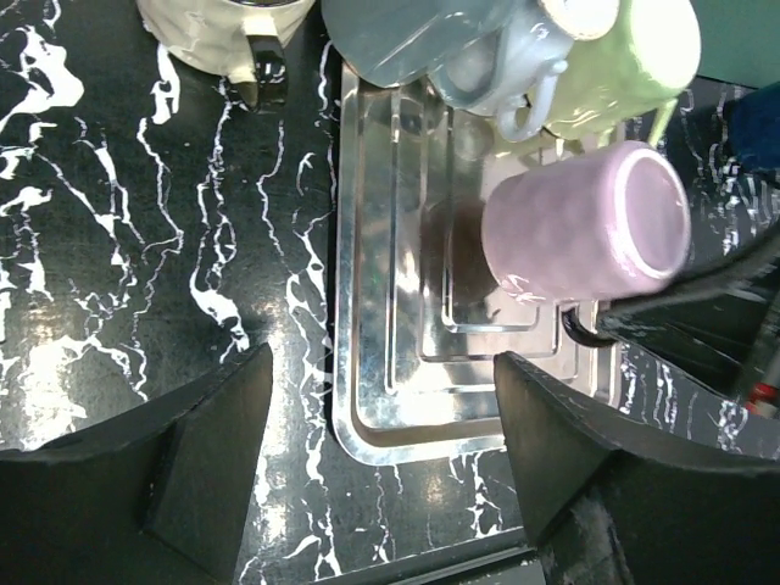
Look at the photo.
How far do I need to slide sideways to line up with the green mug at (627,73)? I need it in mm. The TCP must translate sideways to align with the green mug at (627,73), by 153 mm to the right.
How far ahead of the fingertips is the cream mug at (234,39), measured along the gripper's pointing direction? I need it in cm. To be level with the cream mug at (234,39), the gripper must still advance 15.6 cm.
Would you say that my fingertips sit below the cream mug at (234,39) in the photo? Yes.
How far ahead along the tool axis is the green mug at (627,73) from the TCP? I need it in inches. Along the gripper's pointing direction, the green mug at (627,73) lies ahead of the fingertips by 8.9 in.
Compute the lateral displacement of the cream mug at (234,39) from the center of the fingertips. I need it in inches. The horizontal offset in the image from the tool tip to the cream mug at (234,39) is 2.9 in to the left.
